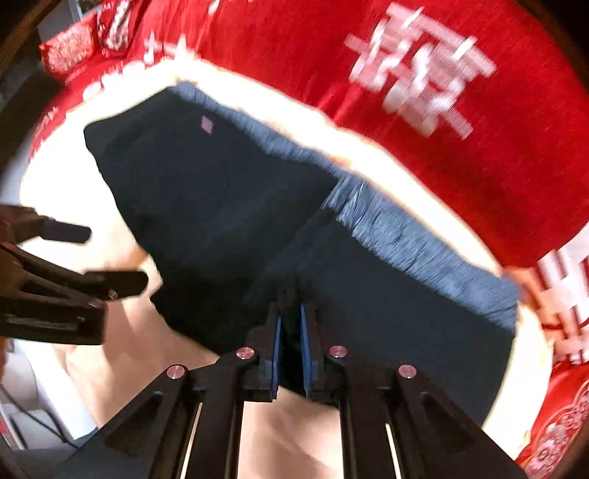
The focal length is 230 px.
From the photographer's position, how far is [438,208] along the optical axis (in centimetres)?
23.9

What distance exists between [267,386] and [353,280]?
116mm

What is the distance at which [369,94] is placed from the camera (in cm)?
20.7

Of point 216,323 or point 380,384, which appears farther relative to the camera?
point 216,323

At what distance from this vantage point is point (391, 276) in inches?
6.59

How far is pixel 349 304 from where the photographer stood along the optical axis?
15.7 centimetres

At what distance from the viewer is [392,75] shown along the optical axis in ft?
0.573

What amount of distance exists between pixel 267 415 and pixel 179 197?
0.208 meters

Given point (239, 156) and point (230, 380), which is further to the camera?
point (239, 156)

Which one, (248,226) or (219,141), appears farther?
(219,141)

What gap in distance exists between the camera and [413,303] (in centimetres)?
16.1

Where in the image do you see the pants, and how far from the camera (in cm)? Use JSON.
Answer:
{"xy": [221, 206], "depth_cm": 19.3}

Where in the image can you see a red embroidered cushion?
(560, 424)

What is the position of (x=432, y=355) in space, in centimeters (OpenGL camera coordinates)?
(11.8, -8.7, -14.3)

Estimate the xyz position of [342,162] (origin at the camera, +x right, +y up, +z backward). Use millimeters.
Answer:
(65, 105, -257)

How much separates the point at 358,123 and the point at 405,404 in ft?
0.932

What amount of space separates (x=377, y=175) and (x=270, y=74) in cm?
21.7

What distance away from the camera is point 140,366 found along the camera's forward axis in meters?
0.143

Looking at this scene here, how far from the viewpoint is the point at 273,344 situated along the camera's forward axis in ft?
0.273
